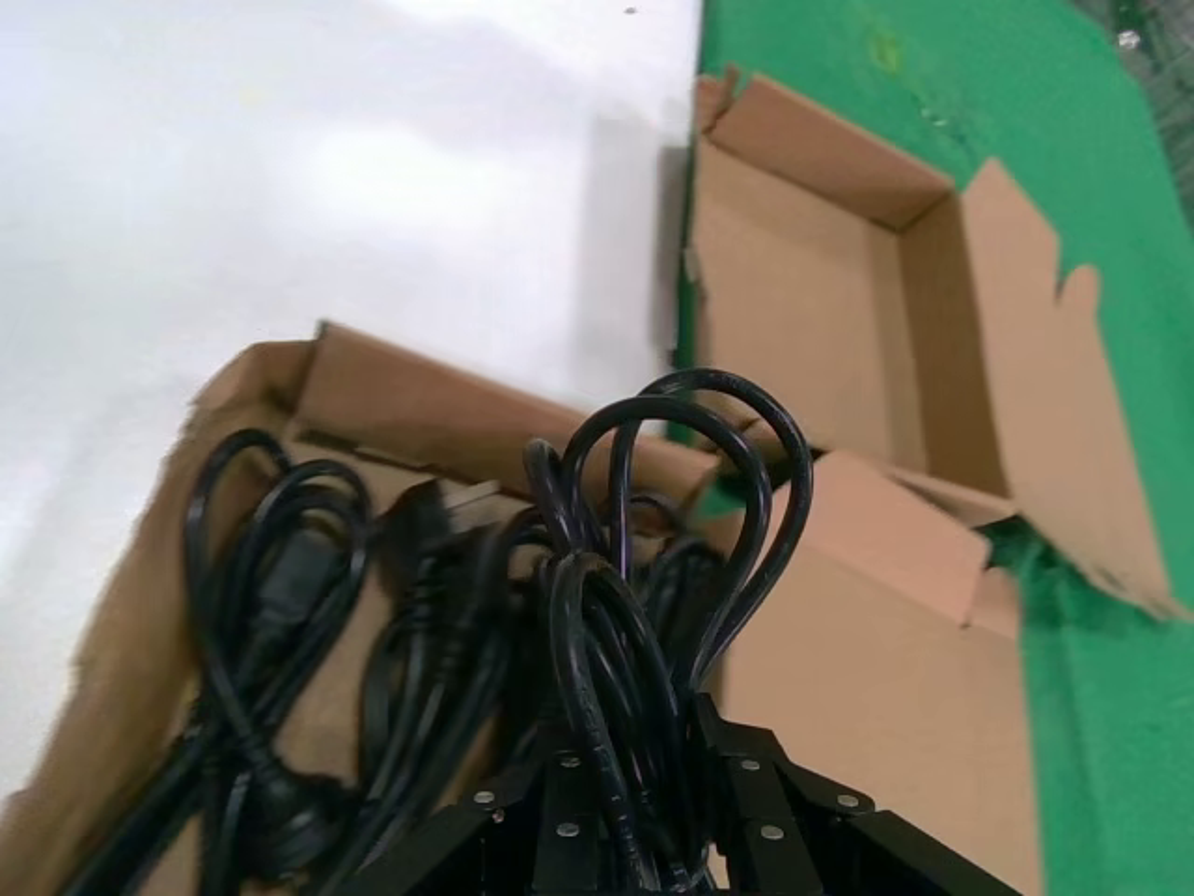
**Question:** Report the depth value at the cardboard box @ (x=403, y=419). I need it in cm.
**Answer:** Roughly 29.8 centimeters from the viewpoint.

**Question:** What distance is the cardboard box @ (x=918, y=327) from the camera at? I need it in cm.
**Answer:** Roughly 50.0 centimeters from the viewpoint.

